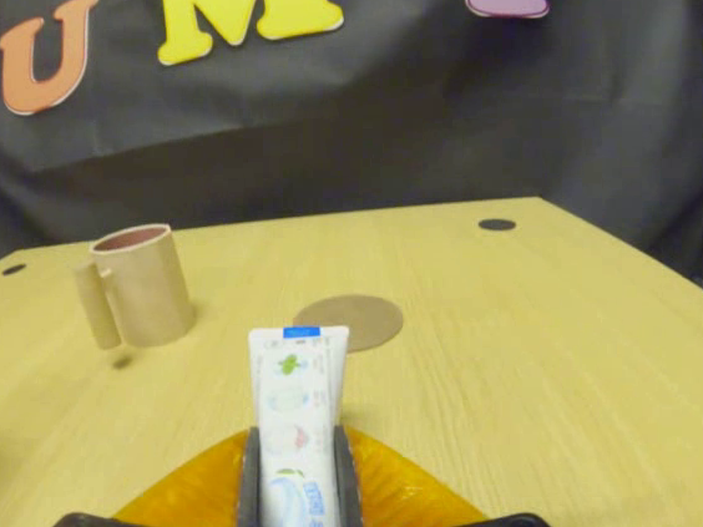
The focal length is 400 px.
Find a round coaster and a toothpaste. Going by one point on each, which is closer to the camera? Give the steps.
Round coaster: at (360, 312), depth ≈ 34.4 cm
Toothpaste: at (299, 355), depth ≈ 14.7 cm
Compare the depths: 14.7 < 34.4
Answer: toothpaste
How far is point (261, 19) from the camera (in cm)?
58.8
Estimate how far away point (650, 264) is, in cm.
32.0
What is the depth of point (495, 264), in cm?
39.8
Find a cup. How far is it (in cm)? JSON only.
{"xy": [129, 280], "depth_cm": 30.7}
